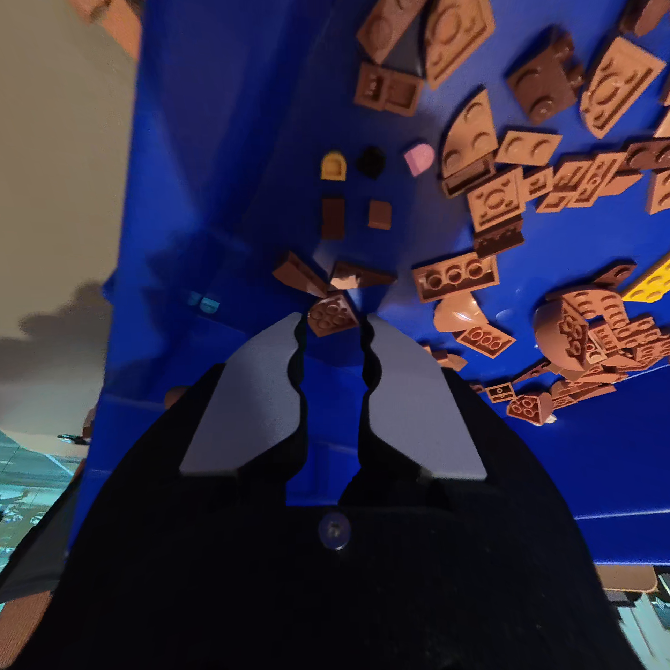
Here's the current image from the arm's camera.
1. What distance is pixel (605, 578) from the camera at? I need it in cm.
around 123.3 centimetres
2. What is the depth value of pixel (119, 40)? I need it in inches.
around 2.6 inches
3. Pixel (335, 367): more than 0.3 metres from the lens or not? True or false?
false
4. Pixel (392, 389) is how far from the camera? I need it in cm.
around 8.5 centimetres
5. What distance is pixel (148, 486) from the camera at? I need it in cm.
around 5.9 centimetres
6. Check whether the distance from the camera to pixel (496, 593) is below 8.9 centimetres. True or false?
true
